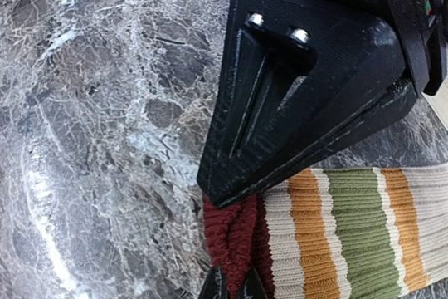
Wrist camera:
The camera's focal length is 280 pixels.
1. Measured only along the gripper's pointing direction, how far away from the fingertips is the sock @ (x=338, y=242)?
around 1.8 cm
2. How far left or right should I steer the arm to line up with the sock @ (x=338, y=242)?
right by 4.5 cm
